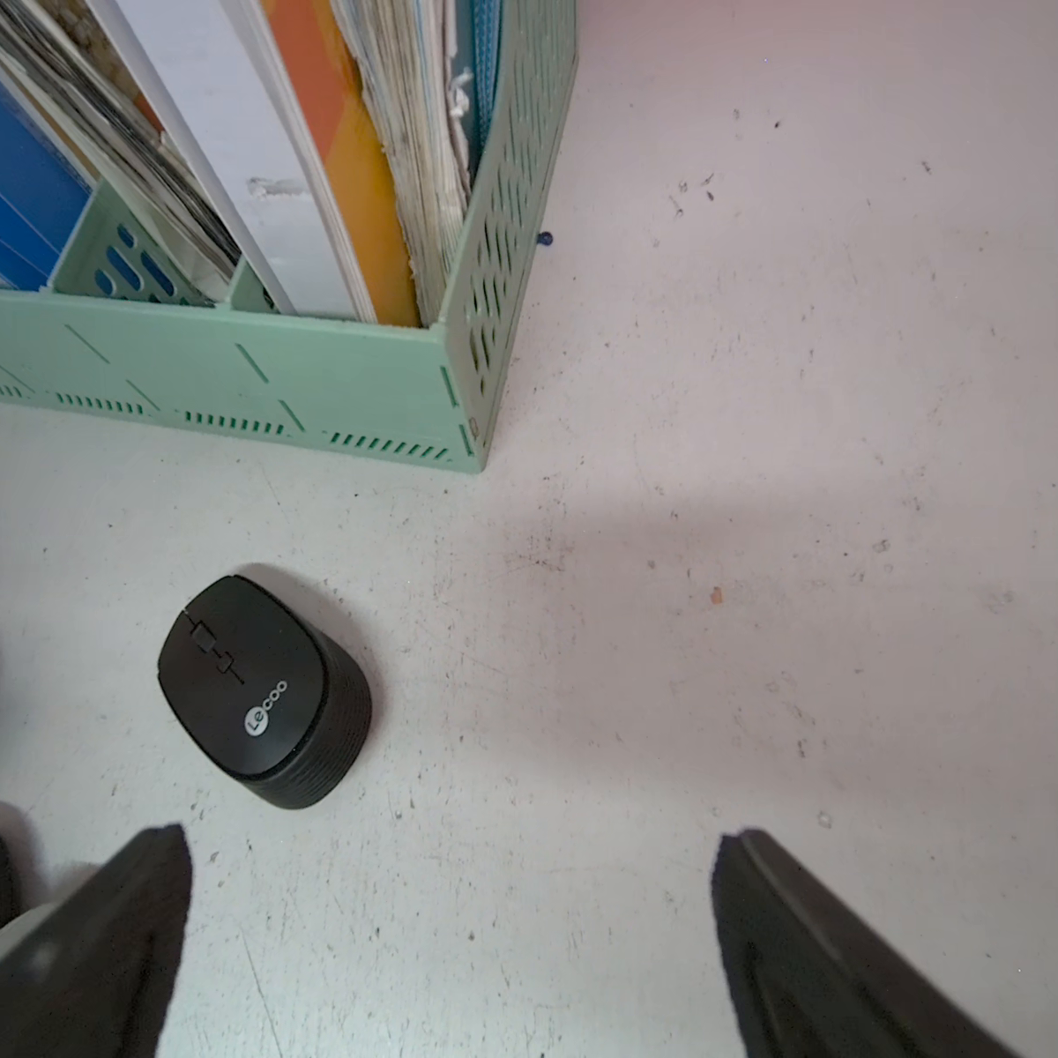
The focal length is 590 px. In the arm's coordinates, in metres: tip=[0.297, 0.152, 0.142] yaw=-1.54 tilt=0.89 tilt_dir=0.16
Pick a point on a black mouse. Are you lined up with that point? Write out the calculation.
Black mouse: at (264, 689)
Going straight down, the gripper lands at: (526, 834)
Offset right in the image ≈ -0.094 m
Offset up in the image ≈ 0.046 m
Image right, in the arm's axes = (cos(yaw), sin(yaw)) = (cos(-1.54), sin(-1.54)) = (0.031, -1.000)
Image up, in the arm's axes = (-sin(yaw), cos(yaw)) = (1.000, 0.031)
Move = offset right × image right + offset up × image up = -0.094 × (0.031, -1.000) + 0.046 × (1.000, 0.031) = (0.043, 0.095) m
Target = tip + move = (0.297, 0.152) + (0.043, 0.095) = (0.340, 0.247) m
Length of the move = √(0.043² + 0.095²) = 0.104 m
Lined up (within 0.02 m)? 0.104 ≥ 0.02, so no
